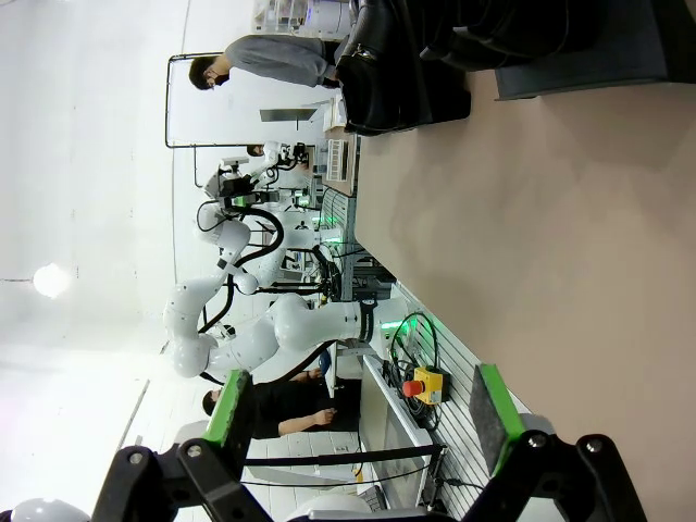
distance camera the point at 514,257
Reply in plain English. Seen from the camera, the point at 514,257 lies at a depth of 446 mm.
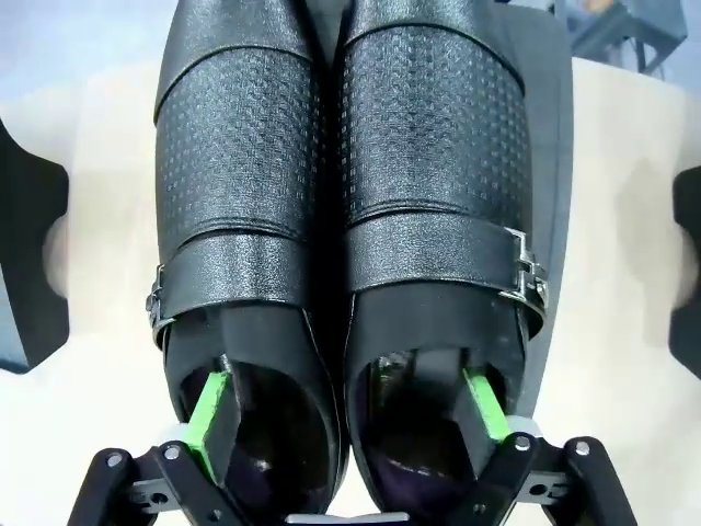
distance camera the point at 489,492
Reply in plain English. Seen from the camera, the point at 489,492 lies at a depth of 75 mm.
